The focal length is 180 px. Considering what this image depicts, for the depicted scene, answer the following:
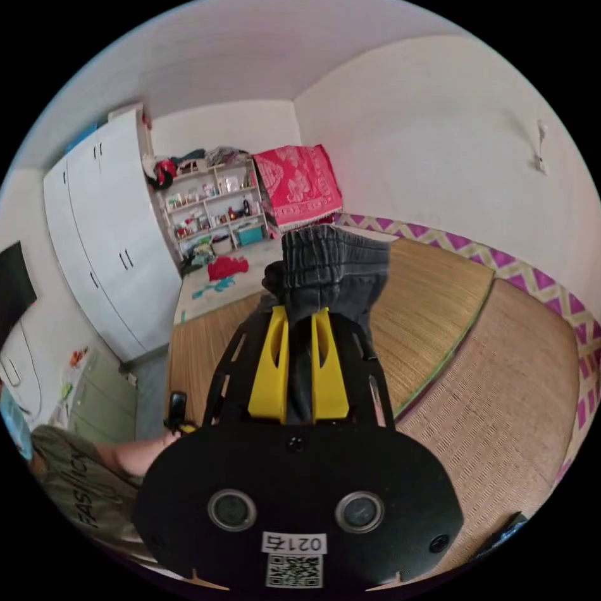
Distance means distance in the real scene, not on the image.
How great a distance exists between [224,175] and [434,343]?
2948mm

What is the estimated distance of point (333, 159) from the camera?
2.063m

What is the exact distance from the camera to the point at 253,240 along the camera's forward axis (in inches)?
101.76

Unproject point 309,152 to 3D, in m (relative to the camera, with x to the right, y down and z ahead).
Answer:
(0.111, -2.042, 2.033)

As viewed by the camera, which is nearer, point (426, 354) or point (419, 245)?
point (426, 354)

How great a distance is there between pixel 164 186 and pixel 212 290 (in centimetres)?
157.4

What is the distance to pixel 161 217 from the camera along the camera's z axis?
1610 millimetres

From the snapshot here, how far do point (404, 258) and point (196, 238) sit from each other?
2.655 m

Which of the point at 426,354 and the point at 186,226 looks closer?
the point at 426,354

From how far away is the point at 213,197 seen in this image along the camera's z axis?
2064mm

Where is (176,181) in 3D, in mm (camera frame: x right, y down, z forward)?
(-1665, -1599, 1793)

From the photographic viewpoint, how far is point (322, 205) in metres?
2.323

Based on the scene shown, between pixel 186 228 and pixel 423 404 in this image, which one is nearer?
pixel 423 404

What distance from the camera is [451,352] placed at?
23.74 inches

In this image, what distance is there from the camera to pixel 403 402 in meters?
0.506

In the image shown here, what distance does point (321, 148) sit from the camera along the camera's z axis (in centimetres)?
205.5

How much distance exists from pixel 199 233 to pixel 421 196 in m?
2.743
